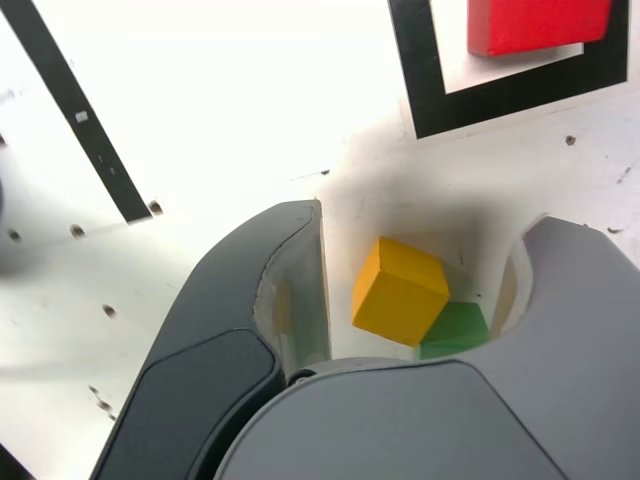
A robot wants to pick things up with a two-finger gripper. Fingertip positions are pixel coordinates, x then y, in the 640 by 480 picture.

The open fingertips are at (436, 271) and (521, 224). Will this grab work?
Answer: No

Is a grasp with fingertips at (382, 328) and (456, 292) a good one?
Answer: Yes

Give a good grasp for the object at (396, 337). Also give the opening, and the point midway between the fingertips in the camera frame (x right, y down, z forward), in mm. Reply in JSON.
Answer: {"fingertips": [[359, 261], [492, 316]], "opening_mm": 90, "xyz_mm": [67, 30, 237]}

